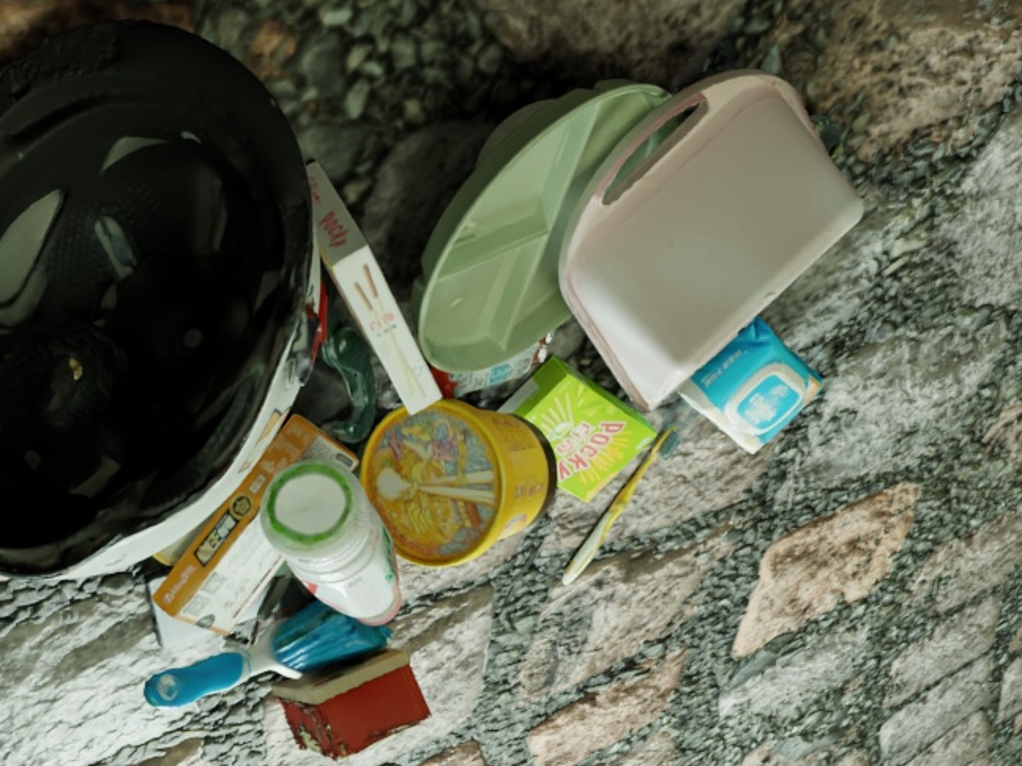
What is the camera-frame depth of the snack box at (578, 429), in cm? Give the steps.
Edges: (540, 366), (637, 463)
Actual span across the line of sight: about 11.1 cm
Span in pixels = sqrt((637 - 540)^2 + (463 - 366)^2) = 137 px
Focal length: about 1450 px
Depth = focal length * actual span / span in pixels = 1450 * 11.1 / 137 = 117.5 cm
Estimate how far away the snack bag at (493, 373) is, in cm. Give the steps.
Edges: (437, 382), (550, 354)
Actual span across the line of sight: about 8.4 cm
Span in pixels = sqrt((550 - 437)^2 + (382 - 354)^2) = 116 px
Depth = focal length * actual span / span in pixels = 1450 * 8.4 / 116 = 105.0 cm
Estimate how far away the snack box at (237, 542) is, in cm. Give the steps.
Edges: (318, 429), (187, 623)
Actual span across the line of sight: about 15.5 cm
Span in pixels = sqrt((318 - 187)^2 + (623 - 429)^2) = 234 px
Depth = focal length * actual span / span in pixels = 1450 * 15.5 / 234 = 96.0 cm
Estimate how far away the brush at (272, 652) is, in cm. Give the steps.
Edges: (146, 701), (387, 627)
Actual span across the line of sight: about 18.3 cm
Span in pixels = sqrt((387 - 146)^2 + (701 - 627)^2) = 252 px
Depth = focal length * actual span / span in pixels = 1450 * 18.3 / 252 = 105.3 cm
